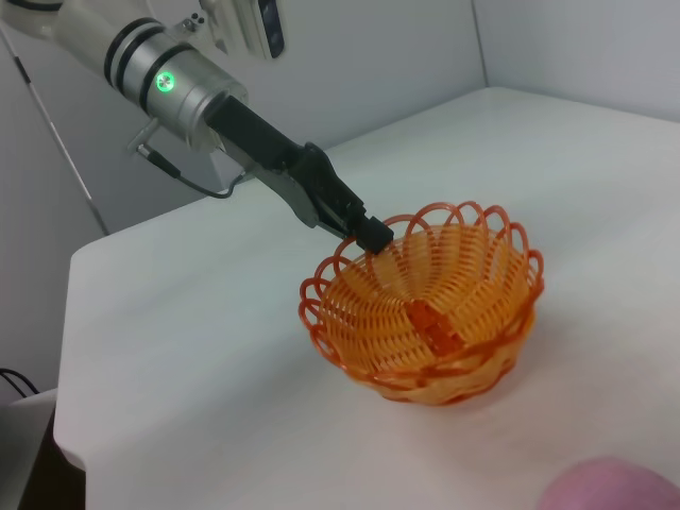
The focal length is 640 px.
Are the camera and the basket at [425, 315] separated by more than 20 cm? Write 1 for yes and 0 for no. 1
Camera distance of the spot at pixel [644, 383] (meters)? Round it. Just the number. 0.33
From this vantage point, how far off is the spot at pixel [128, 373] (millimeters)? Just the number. 489
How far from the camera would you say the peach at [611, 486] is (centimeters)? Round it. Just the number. 22
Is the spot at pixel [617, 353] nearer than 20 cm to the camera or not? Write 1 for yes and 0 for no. 0
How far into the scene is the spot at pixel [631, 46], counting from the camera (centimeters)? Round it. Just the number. 63
